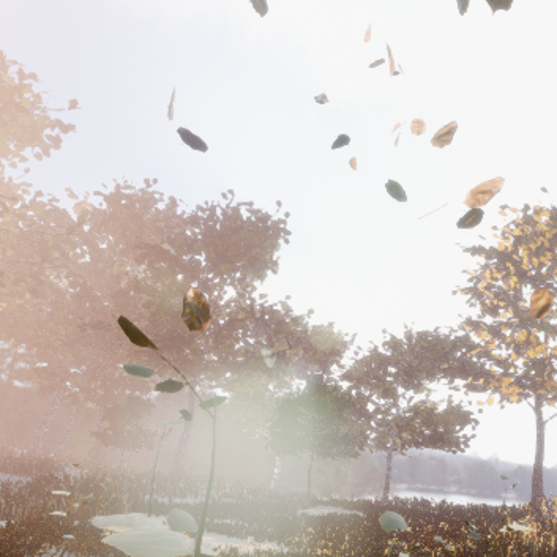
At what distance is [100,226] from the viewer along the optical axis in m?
62.1

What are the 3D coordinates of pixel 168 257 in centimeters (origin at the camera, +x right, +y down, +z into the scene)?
(-982, -145, 4764)

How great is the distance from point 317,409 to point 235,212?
2256 centimetres

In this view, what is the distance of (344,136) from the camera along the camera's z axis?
6241 mm

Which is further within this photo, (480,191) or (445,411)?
(445,411)

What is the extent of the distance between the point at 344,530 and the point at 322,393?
59.9 ft

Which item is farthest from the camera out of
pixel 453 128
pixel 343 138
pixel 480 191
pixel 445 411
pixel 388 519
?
pixel 445 411

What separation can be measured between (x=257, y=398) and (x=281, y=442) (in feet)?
70.7

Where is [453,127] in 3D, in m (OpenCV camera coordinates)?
(1.96, -1.62, 5.76)

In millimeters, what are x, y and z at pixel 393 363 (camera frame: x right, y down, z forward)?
(12268, 9185, 51564)

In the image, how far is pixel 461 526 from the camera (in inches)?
986

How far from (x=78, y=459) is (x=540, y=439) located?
51.6 meters

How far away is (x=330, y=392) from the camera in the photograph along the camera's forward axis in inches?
1347

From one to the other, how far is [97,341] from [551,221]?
164ft

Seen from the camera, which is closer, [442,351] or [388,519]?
[388,519]

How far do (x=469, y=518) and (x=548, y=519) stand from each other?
485 centimetres

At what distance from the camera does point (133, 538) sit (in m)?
2.13

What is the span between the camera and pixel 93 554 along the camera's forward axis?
12.4 meters

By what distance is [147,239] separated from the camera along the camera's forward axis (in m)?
63.6

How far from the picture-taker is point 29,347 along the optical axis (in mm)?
60944

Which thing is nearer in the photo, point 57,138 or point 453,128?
point 453,128

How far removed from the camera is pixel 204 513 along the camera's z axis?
2067mm

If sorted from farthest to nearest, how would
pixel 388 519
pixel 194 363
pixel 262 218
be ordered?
1. pixel 262 218
2. pixel 194 363
3. pixel 388 519
